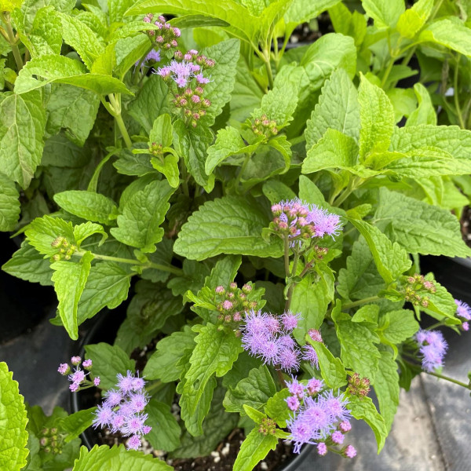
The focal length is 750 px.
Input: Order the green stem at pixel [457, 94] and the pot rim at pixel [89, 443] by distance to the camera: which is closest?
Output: the pot rim
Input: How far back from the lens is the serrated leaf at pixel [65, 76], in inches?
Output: 15.5 in
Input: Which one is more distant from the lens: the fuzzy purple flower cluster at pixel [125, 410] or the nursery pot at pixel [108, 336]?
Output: the nursery pot
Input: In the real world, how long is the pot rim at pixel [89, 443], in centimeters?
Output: 15.7 cm
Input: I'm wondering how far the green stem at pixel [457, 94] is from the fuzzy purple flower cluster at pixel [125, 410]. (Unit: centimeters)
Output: 35.0 cm
